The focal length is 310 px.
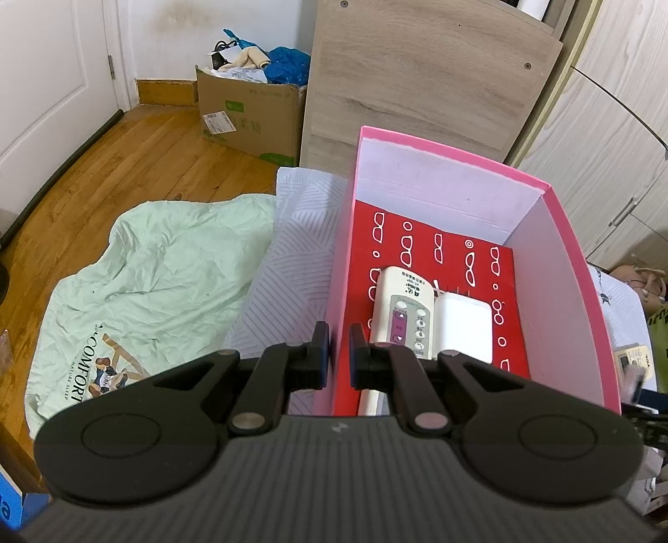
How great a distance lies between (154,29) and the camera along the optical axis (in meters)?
0.786

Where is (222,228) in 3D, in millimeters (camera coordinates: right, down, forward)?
(-277, -71, 710)

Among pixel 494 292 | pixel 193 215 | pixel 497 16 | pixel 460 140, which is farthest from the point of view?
pixel 193 215

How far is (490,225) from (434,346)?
6.50 inches

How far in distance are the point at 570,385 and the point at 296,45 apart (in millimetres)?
1046

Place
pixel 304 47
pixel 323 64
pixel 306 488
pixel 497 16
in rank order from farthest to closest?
pixel 304 47 → pixel 323 64 → pixel 497 16 → pixel 306 488

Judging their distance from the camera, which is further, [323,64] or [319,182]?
[323,64]

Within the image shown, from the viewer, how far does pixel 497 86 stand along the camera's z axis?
1.571 feet

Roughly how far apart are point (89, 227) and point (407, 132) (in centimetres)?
86.5

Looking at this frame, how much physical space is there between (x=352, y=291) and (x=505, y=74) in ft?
1.725

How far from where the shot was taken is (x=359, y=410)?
19.0cm

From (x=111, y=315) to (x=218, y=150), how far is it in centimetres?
61.2

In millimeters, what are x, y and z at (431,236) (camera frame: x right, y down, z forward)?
(97, -23, 314)

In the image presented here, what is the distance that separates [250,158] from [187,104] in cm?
48.9

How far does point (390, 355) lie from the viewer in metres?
0.096

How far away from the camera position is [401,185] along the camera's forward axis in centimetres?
29.4

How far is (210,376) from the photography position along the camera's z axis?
0.075m

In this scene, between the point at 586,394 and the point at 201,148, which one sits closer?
the point at 586,394

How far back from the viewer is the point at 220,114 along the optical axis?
80.7cm

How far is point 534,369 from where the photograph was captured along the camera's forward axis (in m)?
0.246

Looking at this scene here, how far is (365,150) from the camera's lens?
26.9 centimetres

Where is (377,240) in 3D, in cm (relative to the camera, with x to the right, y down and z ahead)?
(3.6, -1.7, 28.6)

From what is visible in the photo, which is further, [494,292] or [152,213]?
[152,213]
